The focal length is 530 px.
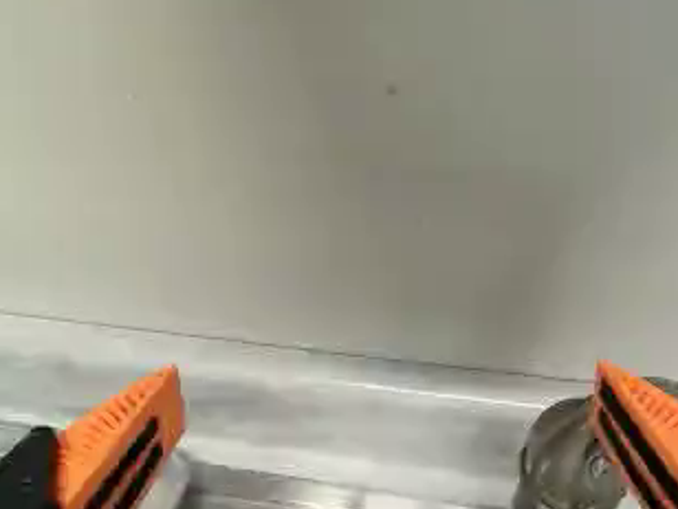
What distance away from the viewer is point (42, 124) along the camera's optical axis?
1.008ft

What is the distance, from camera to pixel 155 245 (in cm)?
35.5

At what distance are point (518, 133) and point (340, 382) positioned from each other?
217mm

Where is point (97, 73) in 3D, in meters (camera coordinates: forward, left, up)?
(0.278, 0.121, 0.091)

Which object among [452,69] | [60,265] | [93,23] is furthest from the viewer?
[60,265]

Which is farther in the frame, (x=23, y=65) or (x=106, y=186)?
(x=106, y=186)

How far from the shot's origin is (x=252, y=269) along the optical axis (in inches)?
13.84

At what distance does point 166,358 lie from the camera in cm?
40.7

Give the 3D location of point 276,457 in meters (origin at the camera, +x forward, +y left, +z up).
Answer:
(0.433, 0.050, -0.165)

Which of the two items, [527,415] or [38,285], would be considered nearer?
[527,415]

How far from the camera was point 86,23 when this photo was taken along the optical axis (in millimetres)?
261

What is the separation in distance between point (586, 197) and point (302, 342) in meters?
0.222

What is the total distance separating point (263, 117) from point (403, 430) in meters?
0.247

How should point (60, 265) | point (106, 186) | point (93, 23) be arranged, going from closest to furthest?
point (93, 23), point (106, 186), point (60, 265)

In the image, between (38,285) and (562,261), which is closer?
(562,261)

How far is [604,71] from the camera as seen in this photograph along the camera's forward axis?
220 millimetres

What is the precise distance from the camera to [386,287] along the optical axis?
1.104 feet

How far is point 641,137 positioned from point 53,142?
313 millimetres

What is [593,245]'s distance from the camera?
28.0cm

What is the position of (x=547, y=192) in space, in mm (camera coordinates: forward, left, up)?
(265, -108, 32)

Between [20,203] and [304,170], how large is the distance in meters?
0.195

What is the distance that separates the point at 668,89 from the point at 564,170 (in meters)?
0.057

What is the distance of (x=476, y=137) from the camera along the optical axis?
25.5 cm
